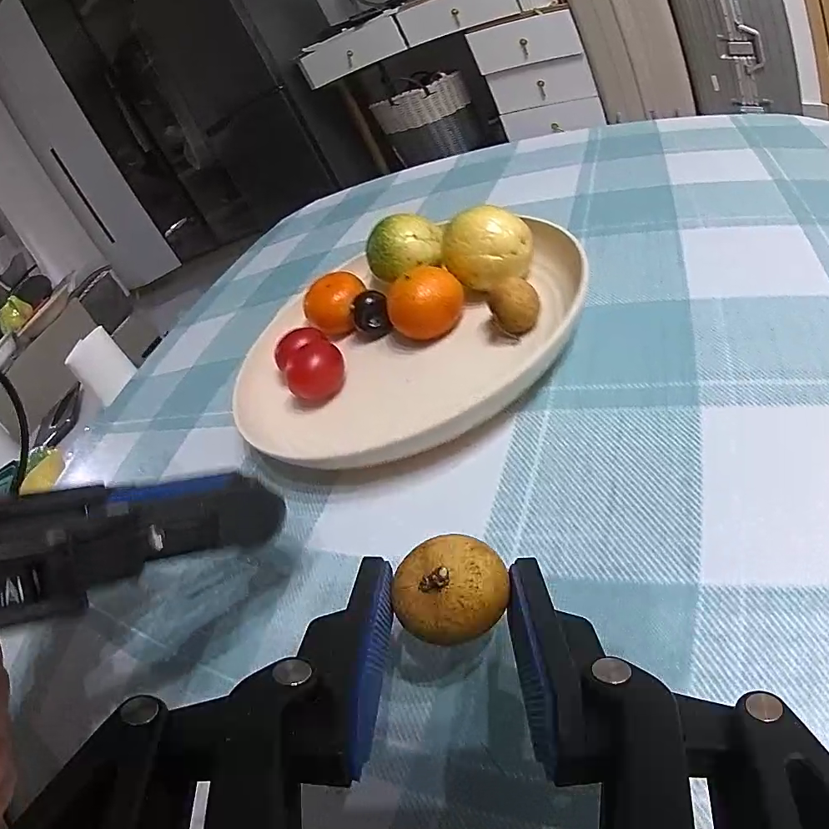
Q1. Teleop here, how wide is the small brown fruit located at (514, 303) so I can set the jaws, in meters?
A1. About 0.025 meters across.

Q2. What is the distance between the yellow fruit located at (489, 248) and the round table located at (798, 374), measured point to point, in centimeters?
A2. It comes to 16.2 centimeters.

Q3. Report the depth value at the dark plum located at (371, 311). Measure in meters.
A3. Roughly 0.280 meters.

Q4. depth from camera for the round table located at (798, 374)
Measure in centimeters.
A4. Maybe 17.1 centimeters.

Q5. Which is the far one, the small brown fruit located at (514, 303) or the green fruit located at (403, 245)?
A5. The green fruit is the more distant one.

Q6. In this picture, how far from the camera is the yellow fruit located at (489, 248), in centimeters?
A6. Depth: 25.0 centimeters.

